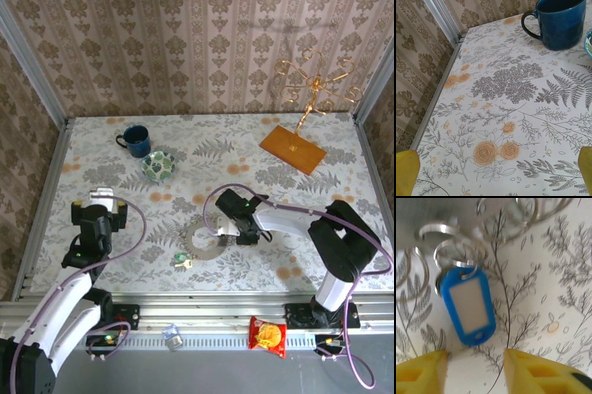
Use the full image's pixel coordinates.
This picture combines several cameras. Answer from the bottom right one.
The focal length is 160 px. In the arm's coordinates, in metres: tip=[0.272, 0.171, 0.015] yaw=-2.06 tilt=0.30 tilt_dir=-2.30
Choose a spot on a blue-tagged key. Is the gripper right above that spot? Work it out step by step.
Blue-tagged key: pixel (468, 306)
Going straight down, the gripper lands at: (473, 350)
Gap right in the picture ≈ -0.004 m
Gap up in the picture ≈ 0.034 m
Picture right, in the arm's axes = (cos(yaw), sin(yaw)) = (cos(-2.06), sin(-2.06)) = (-0.470, -0.883)
Picture up, in the arm's axes = (-sin(yaw), cos(yaw)) = (0.883, -0.470)
Move = gap right × picture right + gap up × picture up = -0.004 × (-0.470, -0.883) + 0.034 × (0.883, -0.470) = (0.032, -0.012) m
New position = tip + move = (0.272, 0.171) + (0.032, -0.012) = (0.304, 0.159) m
Length of the move = √(0.032² + (-0.012)²) = 0.034 m
Lined up (within 0.02 m)? 0.034 ≥ 0.02, so no
